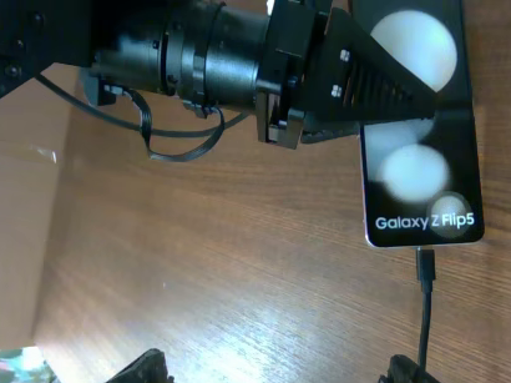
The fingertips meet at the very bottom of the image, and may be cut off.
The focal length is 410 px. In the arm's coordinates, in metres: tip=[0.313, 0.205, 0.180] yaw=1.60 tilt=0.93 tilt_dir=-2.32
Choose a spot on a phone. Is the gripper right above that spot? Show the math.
Phone: at (423, 191)
Going straight down, the gripper lands at: (509, 326)
Gap right in the image ≈ -0.031 m
Gap up in the image ≈ 0.078 m
Image right, in the arm's axes = (cos(yaw), sin(yaw)) = (cos(1.60), sin(1.60)) = (-0.029, 1.000)
Image up, in the arm's axes = (-sin(yaw), cos(yaw)) = (-1.000, -0.029)
Move = gap right × image right + gap up × image up = -0.031 × (-0.029, 1.000) + 0.078 × (-1.000, -0.029) = (-0.077, -0.033) m
New position = tip + move = (0.313, 0.205) + (-0.077, -0.033) = (0.236, 0.172) m
Length of the move = √((-0.077)² + (-0.033)²) = 0.084 m
Lined up (within 0.02 m)? 0.084 ≥ 0.02, so no
